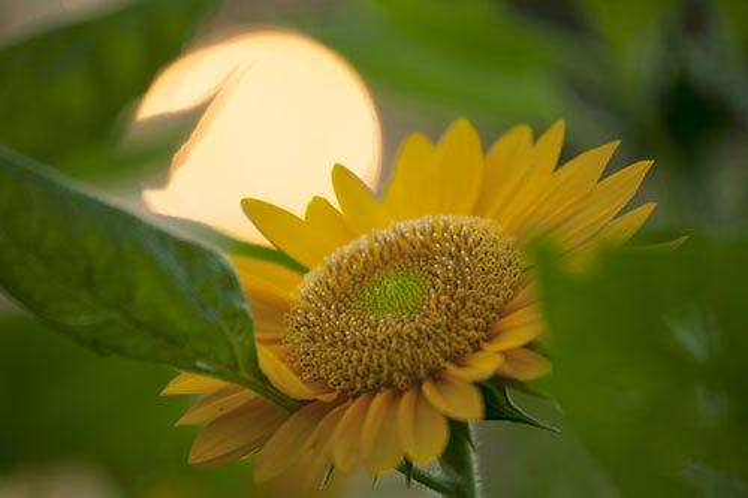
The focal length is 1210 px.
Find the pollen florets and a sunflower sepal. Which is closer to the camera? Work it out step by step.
Pollen florets: at (401, 302), depth ≈ 36.2 cm
Sunflower sepal: at (507, 406), depth ≈ 31.4 cm
Comparison: 31.4 < 36.2
Closer: sunflower sepal
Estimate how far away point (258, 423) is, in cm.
32.0
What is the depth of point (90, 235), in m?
0.287
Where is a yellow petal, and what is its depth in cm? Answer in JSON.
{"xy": [533, 180], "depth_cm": 33.8}
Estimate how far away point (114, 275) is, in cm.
29.4
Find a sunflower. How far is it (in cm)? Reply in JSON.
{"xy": [407, 299], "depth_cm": 36.3}
